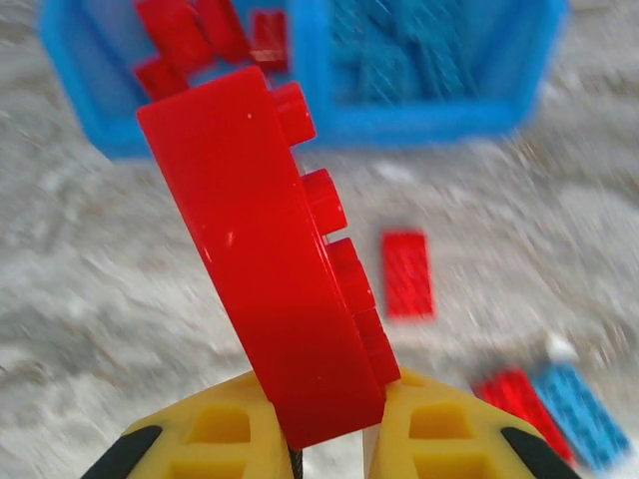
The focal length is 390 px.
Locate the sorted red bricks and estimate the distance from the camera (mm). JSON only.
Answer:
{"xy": [190, 35], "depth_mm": 321}

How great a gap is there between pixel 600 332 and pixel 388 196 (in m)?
0.186

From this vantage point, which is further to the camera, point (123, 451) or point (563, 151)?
point (563, 151)

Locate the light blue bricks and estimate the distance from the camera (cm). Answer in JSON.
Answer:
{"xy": [419, 50], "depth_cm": 32.7}

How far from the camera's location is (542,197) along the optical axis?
314mm

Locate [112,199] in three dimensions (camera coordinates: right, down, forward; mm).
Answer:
(-168, -32, 308)

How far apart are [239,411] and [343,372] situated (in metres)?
0.020

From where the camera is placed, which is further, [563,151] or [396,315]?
[563,151]

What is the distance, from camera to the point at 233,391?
75mm

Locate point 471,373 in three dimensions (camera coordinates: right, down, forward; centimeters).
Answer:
(10.4, 9.5, 27.6)

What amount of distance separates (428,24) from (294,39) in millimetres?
171

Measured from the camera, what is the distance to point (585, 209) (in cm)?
31.2

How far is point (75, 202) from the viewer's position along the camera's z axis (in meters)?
0.307

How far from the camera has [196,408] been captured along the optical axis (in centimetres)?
6.9

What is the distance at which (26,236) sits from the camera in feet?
0.980

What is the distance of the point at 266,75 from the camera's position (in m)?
0.333

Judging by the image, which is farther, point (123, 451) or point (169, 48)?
point (169, 48)

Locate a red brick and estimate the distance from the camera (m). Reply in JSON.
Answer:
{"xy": [262, 249], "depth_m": 0.066}

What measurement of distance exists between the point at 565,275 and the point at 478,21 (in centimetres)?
21.2

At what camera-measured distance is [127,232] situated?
0.301 meters
